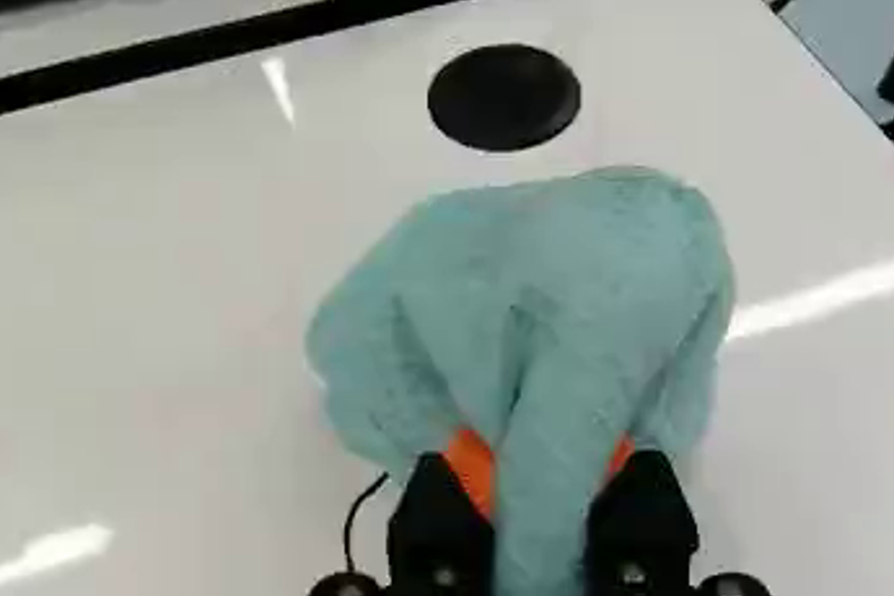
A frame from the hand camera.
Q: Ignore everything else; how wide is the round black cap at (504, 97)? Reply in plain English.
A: I'd say 0.090 m.
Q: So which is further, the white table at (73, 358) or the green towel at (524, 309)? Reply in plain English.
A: Farther: the white table
